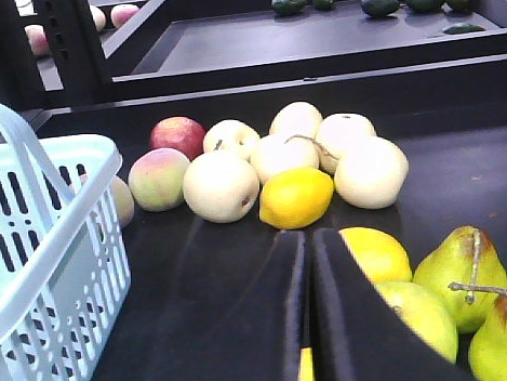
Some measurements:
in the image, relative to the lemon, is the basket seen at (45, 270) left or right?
Left.
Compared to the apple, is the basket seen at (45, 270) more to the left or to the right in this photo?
Left.
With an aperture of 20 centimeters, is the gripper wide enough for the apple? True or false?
True.
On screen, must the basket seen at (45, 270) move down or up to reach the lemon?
Up.
